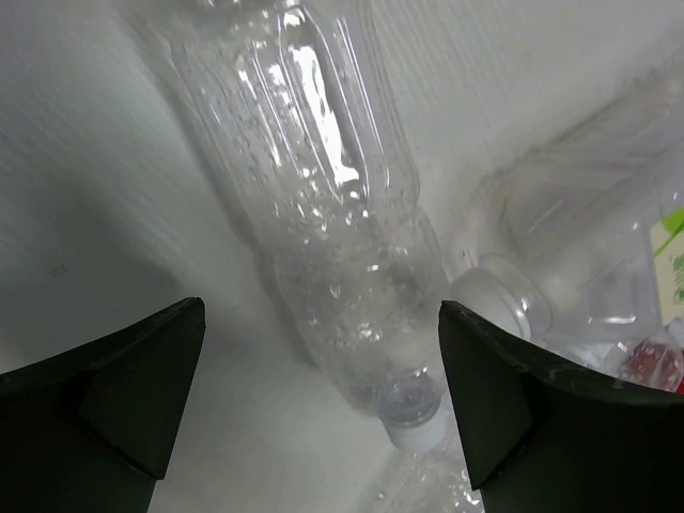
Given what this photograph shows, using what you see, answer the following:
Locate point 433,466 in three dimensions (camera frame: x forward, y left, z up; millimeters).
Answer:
(273, -65, -135)

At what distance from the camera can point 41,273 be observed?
0.153 metres

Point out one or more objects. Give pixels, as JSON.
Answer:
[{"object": "clear bottle", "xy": [342, 246]}]

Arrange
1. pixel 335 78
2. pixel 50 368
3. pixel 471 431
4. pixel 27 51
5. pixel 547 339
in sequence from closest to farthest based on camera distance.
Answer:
pixel 50 368 → pixel 471 431 → pixel 27 51 → pixel 335 78 → pixel 547 339

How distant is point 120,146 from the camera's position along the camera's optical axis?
5.90 inches

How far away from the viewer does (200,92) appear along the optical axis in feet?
0.506

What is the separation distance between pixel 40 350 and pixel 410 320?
16.9cm

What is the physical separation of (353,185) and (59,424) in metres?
0.144

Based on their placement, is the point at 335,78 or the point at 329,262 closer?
the point at 335,78

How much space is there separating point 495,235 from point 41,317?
207 mm

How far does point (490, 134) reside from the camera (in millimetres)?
209

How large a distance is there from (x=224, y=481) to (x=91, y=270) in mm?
128

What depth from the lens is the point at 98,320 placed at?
0.166 meters

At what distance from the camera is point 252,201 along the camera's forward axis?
174 mm

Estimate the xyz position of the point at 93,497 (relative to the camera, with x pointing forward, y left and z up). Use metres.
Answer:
(0.085, 0.049, -0.049)

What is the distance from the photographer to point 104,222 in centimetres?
15.6

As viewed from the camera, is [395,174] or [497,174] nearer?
[395,174]

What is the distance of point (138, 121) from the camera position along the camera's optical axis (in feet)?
0.490
